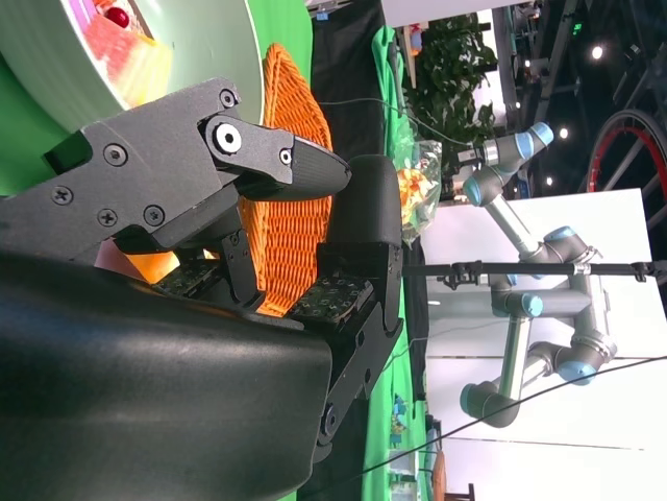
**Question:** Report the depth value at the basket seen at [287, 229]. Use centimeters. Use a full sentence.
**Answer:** The photo places the basket seen at [287, 229] at a depth of 53.1 cm.

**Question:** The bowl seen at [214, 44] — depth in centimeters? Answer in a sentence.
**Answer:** The distance between the camera and the bowl seen at [214, 44] comes out to 35.1 cm.

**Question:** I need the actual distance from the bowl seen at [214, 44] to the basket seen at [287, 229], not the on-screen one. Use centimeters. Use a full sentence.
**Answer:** Taking depth into account, the bowl seen at [214, 44] and the basket seen at [287, 229] are 24.0 cm apart.

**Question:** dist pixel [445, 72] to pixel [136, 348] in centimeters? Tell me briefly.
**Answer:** As the crow flies, pixel [445, 72] to pixel [136, 348] is 479.3 cm.

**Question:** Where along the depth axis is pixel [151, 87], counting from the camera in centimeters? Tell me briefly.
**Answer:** Pixel [151, 87] lies at roughly 26.5 cm from the camera.

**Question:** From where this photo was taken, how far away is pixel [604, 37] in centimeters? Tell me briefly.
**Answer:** Pixel [604, 37] is at a depth of 442.5 cm.

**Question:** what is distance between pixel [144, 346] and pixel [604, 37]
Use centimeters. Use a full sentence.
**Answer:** The actual distance between pixel [144, 346] and pixel [604, 37] is close to 578.0 cm.

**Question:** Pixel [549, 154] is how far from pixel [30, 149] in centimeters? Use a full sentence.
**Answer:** A string stretched from pixel [30, 149] to pixel [549, 154] would measure 548.3 cm.

